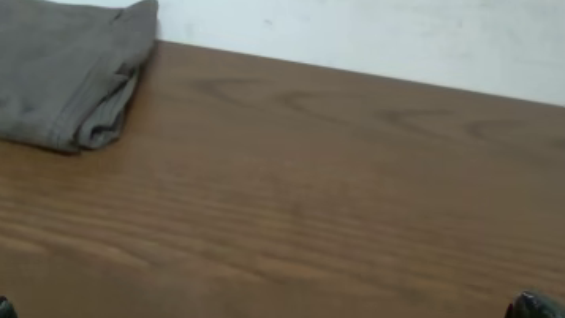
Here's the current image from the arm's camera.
distance camera the spot at column 377, row 315 around 12.6 inches
distance camera the spot at column 87, row 165 around 15.1 inches
Between the spot at column 228, row 285 and the spot at column 293, row 301, how far is it? around 1.6 inches
Estimate the camera's range to the spot at column 420, row 71. around 24.7 inches
The spot at column 299, row 279 or the spot at column 386, row 223: which one is nearer the camera? the spot at column 299, row 279
What distance separates the spot at column 293, row 301 from the camera? around 12.5 inches
Depth estimate for the spot at column 228, row 285, please. around 12.5 inches
